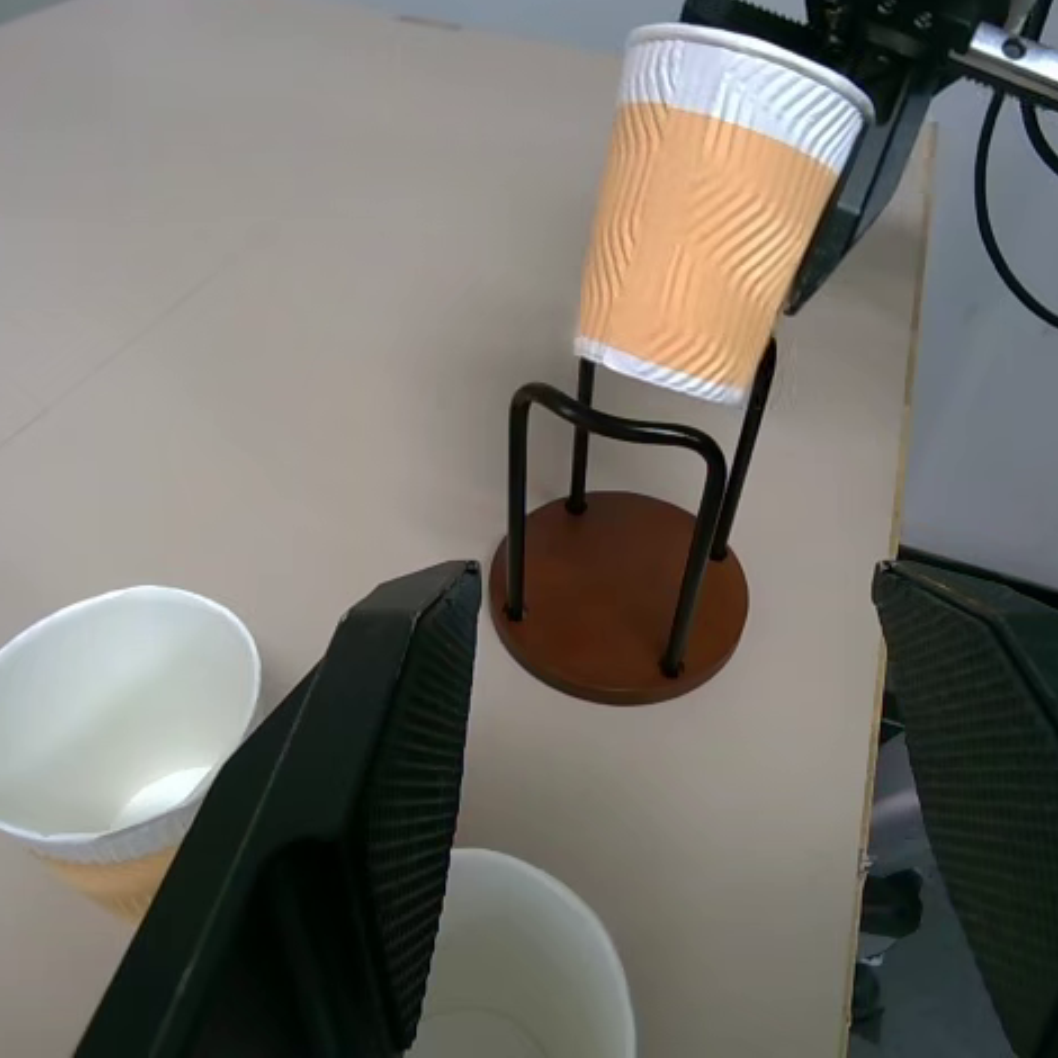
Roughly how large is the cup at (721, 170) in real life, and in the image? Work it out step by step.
Actual span ≈ 9.0 cm
Edges: (656, 381), (762, 41)
Span in the image = √((762 - 656)² + (381 - 41)²) = 356 px
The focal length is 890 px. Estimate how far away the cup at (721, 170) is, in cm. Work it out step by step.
Distance from the camera = focal length · actual span / span in the image = 890 · 9.0 / 356 = 22.5 cm
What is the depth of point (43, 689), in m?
0.246
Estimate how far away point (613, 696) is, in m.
0.334
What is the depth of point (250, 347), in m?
0.481
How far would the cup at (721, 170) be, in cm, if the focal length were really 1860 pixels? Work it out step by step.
Distance from the camera = focal length · actual span / span in the image = 1860 · 9.0 / 356 = 47.0 cm
